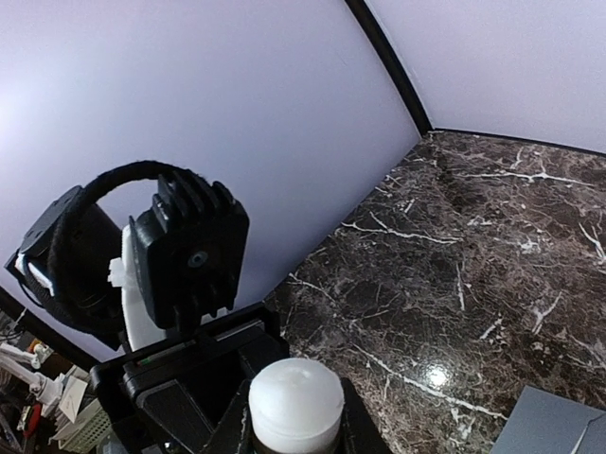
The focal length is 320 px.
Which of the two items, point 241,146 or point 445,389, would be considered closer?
point 445,389

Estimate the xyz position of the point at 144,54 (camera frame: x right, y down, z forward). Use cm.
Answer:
(-27.4, -31.7, 49.2)

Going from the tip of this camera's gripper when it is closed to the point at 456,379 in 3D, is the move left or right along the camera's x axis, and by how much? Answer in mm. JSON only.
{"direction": "right", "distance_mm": 204}

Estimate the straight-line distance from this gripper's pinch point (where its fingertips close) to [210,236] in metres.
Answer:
0.06

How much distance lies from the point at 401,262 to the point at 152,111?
1.711 feet

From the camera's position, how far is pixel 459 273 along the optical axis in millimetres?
449

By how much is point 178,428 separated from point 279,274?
65.3 cm

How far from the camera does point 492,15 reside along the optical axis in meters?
0.42

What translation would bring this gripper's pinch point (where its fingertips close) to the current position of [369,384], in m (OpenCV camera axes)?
(0.106, 0.169, 0.320)

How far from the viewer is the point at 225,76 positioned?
0.57m

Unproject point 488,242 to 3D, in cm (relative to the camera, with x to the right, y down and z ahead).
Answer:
(30.7, 2.4, 45.1)

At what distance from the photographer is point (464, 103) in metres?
0.64

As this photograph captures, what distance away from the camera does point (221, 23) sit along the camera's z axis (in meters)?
0.53

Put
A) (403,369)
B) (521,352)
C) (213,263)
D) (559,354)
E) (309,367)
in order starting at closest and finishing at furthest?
(309,367) → (213,263) → (559,354) → (521,352) → (403,369)

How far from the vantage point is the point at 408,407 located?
355 mm

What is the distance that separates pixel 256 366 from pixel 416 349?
13.98 inches

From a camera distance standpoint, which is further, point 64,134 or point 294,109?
point 294,109

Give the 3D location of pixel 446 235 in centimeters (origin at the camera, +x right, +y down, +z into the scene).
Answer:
(26.1, 1.4, 51.6)

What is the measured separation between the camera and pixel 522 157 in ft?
1.68

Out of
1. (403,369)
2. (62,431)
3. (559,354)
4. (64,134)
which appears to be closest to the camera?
(559,354)

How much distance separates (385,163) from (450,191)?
23.5 cm

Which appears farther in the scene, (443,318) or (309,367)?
(443,318)

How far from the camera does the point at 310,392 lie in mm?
61

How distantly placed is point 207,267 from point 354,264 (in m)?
0.52

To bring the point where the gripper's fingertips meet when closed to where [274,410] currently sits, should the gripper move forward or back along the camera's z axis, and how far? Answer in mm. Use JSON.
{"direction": "back", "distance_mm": 34}

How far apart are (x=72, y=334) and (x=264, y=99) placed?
2.134 ft

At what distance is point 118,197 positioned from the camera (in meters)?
0.56
